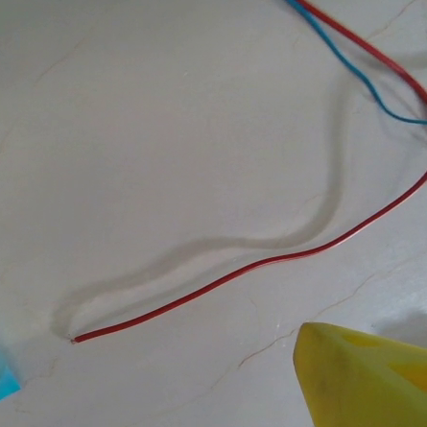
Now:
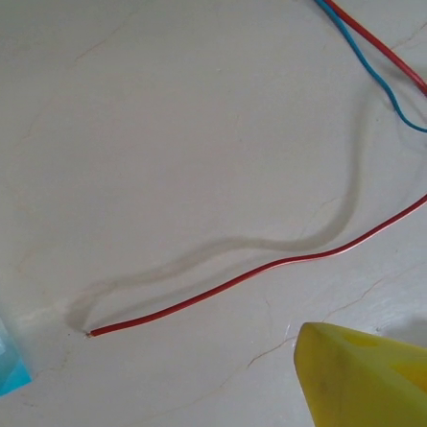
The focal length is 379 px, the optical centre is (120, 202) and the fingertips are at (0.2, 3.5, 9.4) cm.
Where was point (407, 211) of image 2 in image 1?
[396, 203]
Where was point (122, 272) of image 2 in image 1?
[102, 279]
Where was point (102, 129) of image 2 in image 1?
[71, 140]
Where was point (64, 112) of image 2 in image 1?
[33, 127]
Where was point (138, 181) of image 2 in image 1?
[111, 189]
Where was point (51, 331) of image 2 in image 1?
[35, 340]
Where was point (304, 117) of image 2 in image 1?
[279, 115]
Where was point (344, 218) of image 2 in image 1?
[329, 214]
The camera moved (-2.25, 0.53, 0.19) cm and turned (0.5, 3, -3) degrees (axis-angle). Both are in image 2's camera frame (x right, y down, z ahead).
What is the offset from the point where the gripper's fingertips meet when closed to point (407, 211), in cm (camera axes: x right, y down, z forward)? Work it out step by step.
In image 1: (396, 203)
Lens distortion: small
With the camera's turn undone = (396, 203) rotated by (-0.5, -3, 3) degrees = (366, 220)
Parallax in x = 366 − 407 = -41 px
Pixels from centre = 366 − 120 = 246 px
Depth = (focal length × move right − pixels from centre × move ahead) / parallax = (379 × (-2.25) − 246 × 0.19) / (-41) = (-852.75 − 46.74) / (-41) = -899.49 / (-41) = 21.9 cm
Right of the camera ≈ 16.8 cm
Down from the camera ≈ 0.5 cm
From the fingertips = (right, down, depth) − fingertips = (16.8, 0.5, 21.9) − (0.2, 3.5, 9.4) = (16.6, -3.0, 12.5) cm
Would the fingertips close on that exact spot? no
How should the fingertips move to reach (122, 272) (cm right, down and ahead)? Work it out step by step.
In image 1: (102, 279)
Lens distortion: small
With the camera's turn undone = (102, 279) rotated by (-0.5, -3, 3) degrees = (78, 281)
Parallax in x = 78 − 122 = -44 px
Pixels from centre = 78 − 120 = -42 px
Depth = (focal length × move right − pixels from centre × move ahead) / parallax = (379 × (-2.25) − (-42) × 0.19) / (-44) = (-852.75 − (-7.98)) / (-44) = -844.77 / (-44) = 19.2 cm
Right of the camera = (x − centre x) × depth / focal length = (122 − 120) × 19.2 / 379 = 0.1 cm
Down from the camera = (y − centre y) × depth / focal length = (272 − 202) × 19.2 / 379 = 3.5 cm
From the fingertips = (right, down, depth) − fingertips = (0.1, 3.5, 19.2) − (0.2, 3.5, 9.4) = (-0.1, 0.0, 9.8) cm
Would the fingertips close on that exact spot? no
